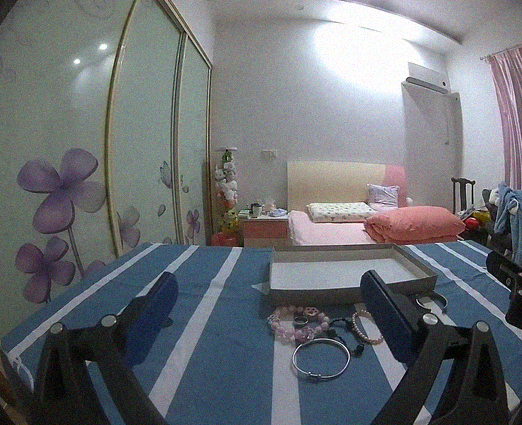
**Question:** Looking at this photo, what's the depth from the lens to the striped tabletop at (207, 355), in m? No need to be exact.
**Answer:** 0.2 m

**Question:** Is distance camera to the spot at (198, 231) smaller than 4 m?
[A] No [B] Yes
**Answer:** B

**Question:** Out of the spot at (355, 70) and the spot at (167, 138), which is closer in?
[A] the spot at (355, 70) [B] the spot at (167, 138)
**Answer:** B

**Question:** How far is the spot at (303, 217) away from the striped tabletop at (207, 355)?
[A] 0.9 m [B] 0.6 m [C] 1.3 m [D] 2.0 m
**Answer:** D

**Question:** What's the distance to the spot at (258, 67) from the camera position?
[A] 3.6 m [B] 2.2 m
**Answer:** B

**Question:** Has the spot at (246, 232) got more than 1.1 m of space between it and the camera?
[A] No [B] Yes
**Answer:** B

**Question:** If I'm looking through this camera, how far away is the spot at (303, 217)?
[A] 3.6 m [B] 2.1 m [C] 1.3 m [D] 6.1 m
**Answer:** B

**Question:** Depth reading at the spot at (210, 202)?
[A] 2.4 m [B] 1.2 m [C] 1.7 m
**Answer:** A

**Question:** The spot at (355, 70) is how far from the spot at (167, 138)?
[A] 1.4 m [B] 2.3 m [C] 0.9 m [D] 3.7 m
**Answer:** B

